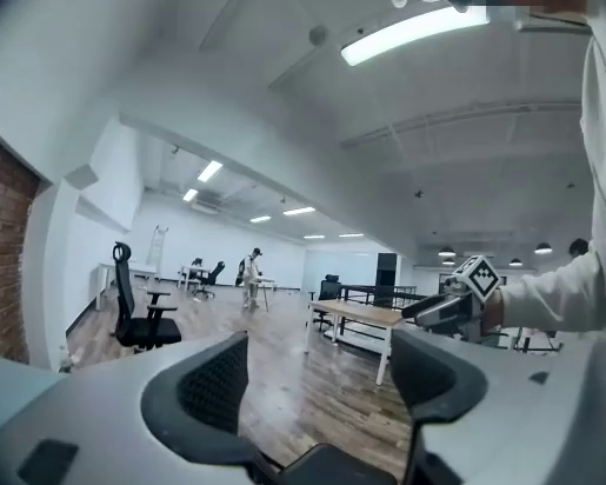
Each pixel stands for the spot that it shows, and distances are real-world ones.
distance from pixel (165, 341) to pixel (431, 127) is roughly 4.20 m
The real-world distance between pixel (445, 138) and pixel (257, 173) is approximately 2.95 m.
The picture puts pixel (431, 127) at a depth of 2.03 m.
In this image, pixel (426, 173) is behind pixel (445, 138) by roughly 1.00 m.
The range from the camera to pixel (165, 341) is 1.27 m.
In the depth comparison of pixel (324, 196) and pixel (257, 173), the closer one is pixel (257, 173).
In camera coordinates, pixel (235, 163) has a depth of 1.83 m.
